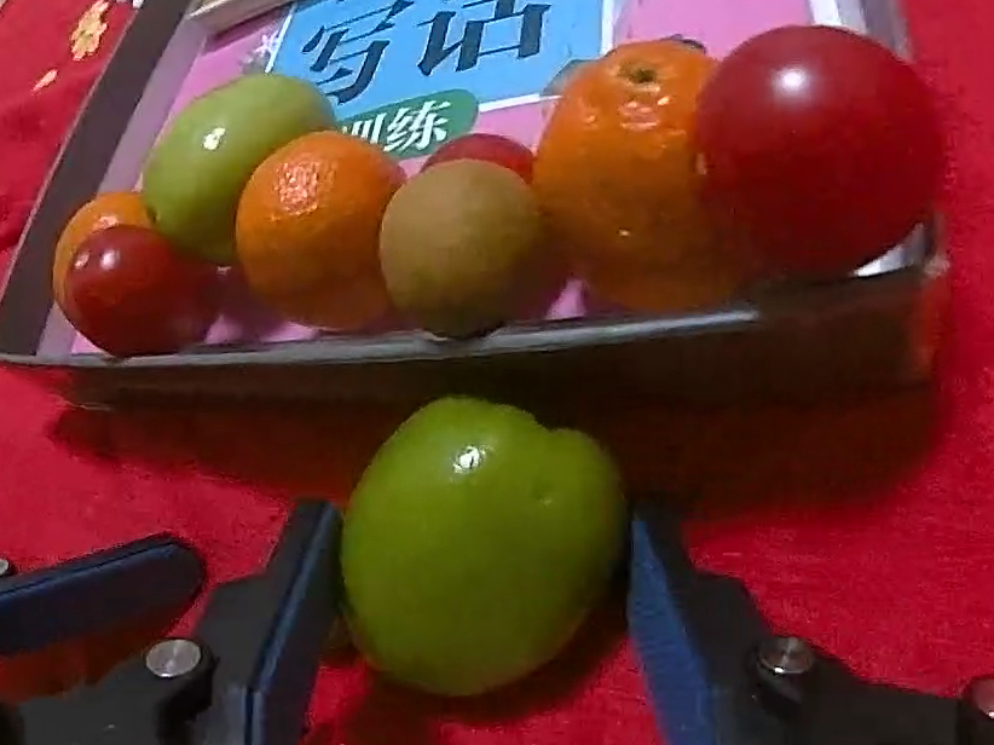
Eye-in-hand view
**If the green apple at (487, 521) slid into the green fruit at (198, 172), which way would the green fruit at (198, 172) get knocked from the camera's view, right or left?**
left

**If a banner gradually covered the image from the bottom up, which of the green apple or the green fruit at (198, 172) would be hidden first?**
the green apple

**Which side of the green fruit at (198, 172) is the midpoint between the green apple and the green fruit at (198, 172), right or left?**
right

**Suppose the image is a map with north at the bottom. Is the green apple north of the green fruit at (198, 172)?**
yes

